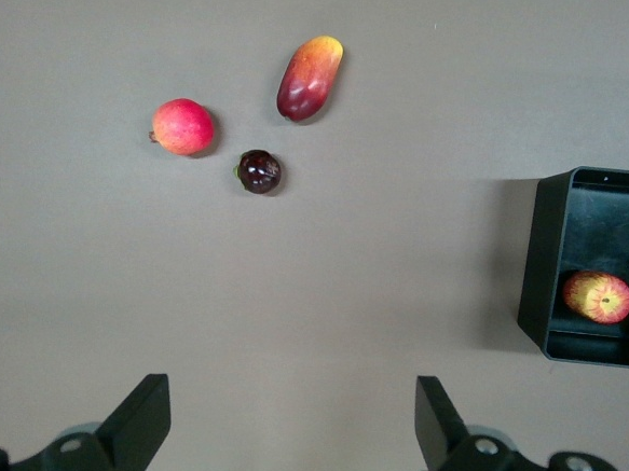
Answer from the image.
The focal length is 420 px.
Tell me the distance from the camera to the spot at pixel (566, 27). Use millimetres. No need to be exact. Reply in plain English.
Relative to the camera, the spot at pixel (566, 27) sits at a depth of 572 mm.
How far is the spot at pixel (380, 252) from where the picture was taken, in millimetres? No need to be exact. Reply in plain English.
The spot at pixel (380, 252) has a depth from the camera of 615 mm.
Does the gap between the lens and the spot at pixel (341, 401) exceed 1000 mm? Answer yes or no.
no
Depth estimate for the spot at pixel (626, 92), please. Use millimetres. No need to be exact. Reply in plain English.
The spot at pixel (626, 92) has a depth from the camera of 575 mm.
how far apart the spot at pixel (621, 82) and the spot at pixel (566, 27)
Use millimetres. No need to be exact. Reply in plain English.
The estimated distance from the spot at pixel (566, 27) to the spot at pixel (621, 82) is 108 mm.
From the spot at pixel (380, 252), how far is the spot at pixel (341, 401), in millimetres? No need to be exact. Reply in plain English.
The direct distance between the spot at pixel (380, 252) and the spot at pixel (341, 401) works out to 239 mm.
what depth is the spot at pixel (578, 44) at
Use millimetres. No need to be exact. Reply in plain English.
In camera coordinates, the spot at pixel (578, 44) has a depth of 573 mm.
